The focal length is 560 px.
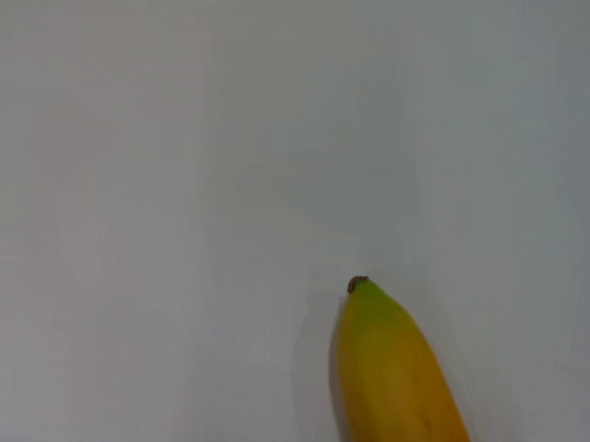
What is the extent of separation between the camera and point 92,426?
21.1 cm

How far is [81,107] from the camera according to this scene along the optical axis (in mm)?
282

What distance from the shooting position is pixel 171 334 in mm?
228

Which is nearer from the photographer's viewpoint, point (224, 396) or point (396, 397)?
point (396, 397)

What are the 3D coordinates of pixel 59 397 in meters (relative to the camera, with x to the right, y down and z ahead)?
(-0.087, 0.066, 0.216)

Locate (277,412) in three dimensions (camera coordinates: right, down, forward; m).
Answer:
(-0.004, 0.072, 0.216)

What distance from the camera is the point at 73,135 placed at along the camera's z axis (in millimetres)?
273

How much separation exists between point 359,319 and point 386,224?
0.065 meters

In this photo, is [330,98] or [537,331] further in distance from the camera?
[330,98]

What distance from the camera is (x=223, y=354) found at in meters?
0.225

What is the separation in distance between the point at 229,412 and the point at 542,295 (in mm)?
140

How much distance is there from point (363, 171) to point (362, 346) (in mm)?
100

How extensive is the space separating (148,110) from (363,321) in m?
0.156

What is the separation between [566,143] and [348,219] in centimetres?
11.9

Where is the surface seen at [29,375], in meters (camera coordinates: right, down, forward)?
(-0.100, 0.059, 0.220)

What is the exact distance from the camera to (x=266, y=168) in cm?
26.8

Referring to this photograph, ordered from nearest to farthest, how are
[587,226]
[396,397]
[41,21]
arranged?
[396,397], [587,226], [41,21]

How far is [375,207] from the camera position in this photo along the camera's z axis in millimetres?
260

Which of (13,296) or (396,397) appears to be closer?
(396,397)

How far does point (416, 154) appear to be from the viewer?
0.901 feet

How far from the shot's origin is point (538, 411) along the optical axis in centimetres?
22.0

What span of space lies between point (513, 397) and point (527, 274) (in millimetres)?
54

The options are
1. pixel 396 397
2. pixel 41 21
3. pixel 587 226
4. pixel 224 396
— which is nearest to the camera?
pixel 396 397
